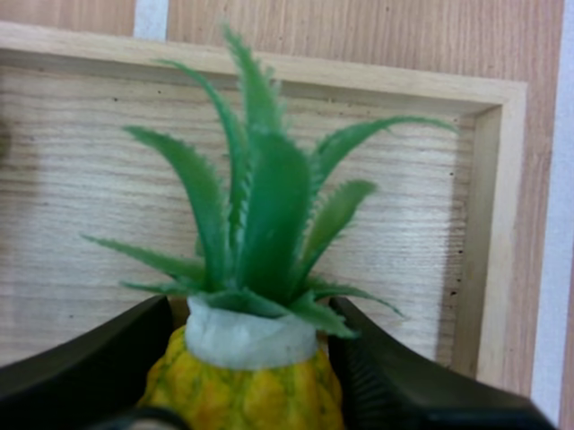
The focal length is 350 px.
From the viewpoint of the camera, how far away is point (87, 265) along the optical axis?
12.2 cm

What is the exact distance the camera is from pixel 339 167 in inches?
4.87

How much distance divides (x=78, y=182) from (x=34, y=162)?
1.7 cm

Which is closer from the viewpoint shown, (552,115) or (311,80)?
(311,80)

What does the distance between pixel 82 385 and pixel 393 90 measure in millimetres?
115

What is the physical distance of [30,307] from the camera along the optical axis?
0.122 m

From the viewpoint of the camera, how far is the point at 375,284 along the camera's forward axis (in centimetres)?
12.5

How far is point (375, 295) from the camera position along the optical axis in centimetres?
12.5

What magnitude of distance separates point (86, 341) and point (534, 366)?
15.9 centimetres

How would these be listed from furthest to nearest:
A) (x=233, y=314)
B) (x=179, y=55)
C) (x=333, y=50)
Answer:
1. (x=333, y=50)
2. (x=179, y=55)
3. (x=233, y=314)

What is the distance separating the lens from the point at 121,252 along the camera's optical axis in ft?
0.398

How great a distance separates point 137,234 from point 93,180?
0.080 feet

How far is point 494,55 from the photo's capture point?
0.437ft

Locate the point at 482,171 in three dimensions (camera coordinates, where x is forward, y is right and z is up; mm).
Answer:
(118, 66, 16)

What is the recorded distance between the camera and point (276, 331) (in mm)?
85

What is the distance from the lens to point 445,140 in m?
0.124

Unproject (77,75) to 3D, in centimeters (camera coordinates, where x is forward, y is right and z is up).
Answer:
(11.9, -7.3, 4.9)

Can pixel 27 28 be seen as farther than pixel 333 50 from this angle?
No

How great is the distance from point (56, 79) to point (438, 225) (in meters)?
0.144

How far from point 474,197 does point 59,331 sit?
6.07 inches

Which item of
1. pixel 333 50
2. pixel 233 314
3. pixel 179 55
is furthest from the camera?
pixel 333 50

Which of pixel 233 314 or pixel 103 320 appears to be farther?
pixel 103 320

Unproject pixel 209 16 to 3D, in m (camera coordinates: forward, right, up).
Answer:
(0.130, -0.030, 0.076)
